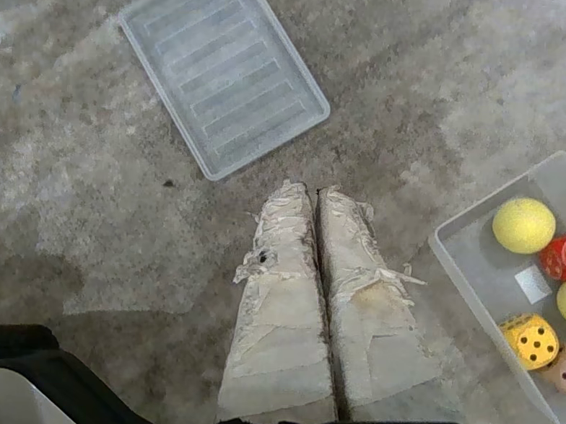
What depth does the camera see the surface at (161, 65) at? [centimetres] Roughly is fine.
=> 61
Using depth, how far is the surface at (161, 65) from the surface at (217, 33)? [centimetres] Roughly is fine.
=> 9
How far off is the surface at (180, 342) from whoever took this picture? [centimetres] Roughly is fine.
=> 57
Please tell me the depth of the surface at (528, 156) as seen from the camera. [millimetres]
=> 583
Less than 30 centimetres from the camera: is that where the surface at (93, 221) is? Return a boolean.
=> False
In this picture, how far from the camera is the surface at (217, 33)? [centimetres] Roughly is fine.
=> 61
